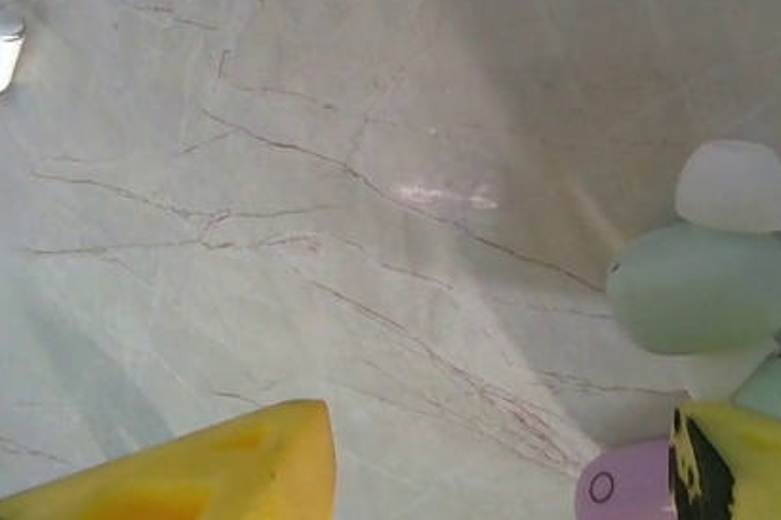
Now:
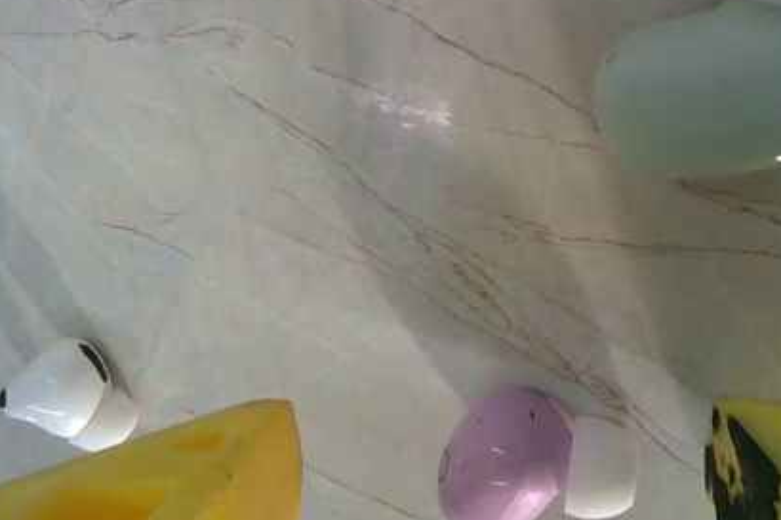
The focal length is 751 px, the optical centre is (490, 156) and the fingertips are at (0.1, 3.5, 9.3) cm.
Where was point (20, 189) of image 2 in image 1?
[137, 367]
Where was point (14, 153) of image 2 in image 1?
[131, 338]
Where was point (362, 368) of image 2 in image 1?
[445, 502]
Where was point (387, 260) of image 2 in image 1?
[457, 412]
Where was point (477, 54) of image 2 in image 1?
[513, 251]
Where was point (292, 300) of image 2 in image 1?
[379, 448]
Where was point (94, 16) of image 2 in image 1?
[196, 230]
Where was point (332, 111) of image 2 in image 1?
[400, 298]
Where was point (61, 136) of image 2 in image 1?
[172, 323]
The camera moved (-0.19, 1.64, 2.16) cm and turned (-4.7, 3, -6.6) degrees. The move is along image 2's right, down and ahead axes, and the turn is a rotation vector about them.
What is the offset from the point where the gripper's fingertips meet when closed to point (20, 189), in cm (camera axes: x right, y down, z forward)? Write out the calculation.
Match in image 1: (137, 367)
Lens distortion: small
With the camera's turn undone = (137, 367) rotated by (4.7, -3, 6.6) degrees = (76, 263)
Parallax in y = 263 − 189 = 74 px
Pixels from centre = 263 − 156 = 107 px
Depth = (focal length × move down − pixels from centre × move ahead) / parallax = (751 × 1.64 − 107 × 2.16) / 74 = (1231.64 − 231.12) / 74 = 1000.52 / 74 = 13.5 cm
Right of the camera = (x − centre x) × depth / focal length = (20 − 490) × 13.5 / 751 = -8.4 cm
Down from the camera = (y − centre y) × depth / focal length = (189 − 156) × 13.5 / 751 = 0.6 cm
From the fingertips = (right, down, depth) − fingertips = (-8.4, 0.6, 13.5) − (0.1, 3.5, 9.3) = (-8.5, -2.9, 4.2) cm
Between the fingers? no
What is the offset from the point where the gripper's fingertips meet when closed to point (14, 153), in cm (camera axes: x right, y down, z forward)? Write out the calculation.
Match in image 1: (131, 338)
Lens distortion: small
With the camera's turn undone = (131, 338) rotated by (4.7, -3, 6.6) degrees = (72, 233)
Parallax in y = 233 − 153 = 80 px
Pixels from centre = 233 − 156 = 77 px
Depth = (focal length × move down − pixels from centre × move ahead) / parallax = (751 × 1.64 − 77 × 2.16) / 80 = (1231.64 − 166.32) / 80 = 1065.32 / 80 = 13.3 cm
Right of the camera = (x − centre x) × depth / focal length = (14 − 490) × 13.3 / 751 = -8.4 cm
Down from the camera = (y − centre y) × depth / focal length = (153 − 156) × 13.3 / 751 = -0.1 cm
From the fingertips = (right, down, depth) − fingertips = (-8.4, -0.1, 13.3) − (0.1, 3.5, 9.3) = (-8.5, -3.6, 4.0) cm
Between the fingers? no
